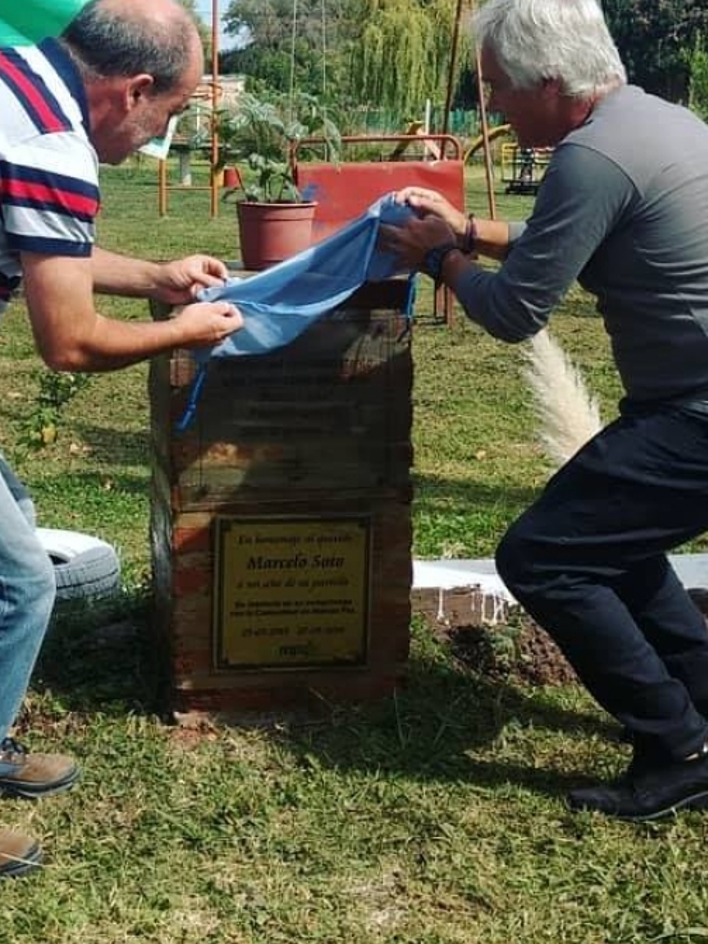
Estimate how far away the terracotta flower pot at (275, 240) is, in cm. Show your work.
Opposite edges: (238, 236), (313, 236)
Physical size ≈ 21.0 cm
Size in the image = 313 - 238 = 75 px
Focal length ≈ 1650 px
Distance from the camera = focal length · physical size / size in the image = 1650 · 21.0 / 75 = 462.0 cm
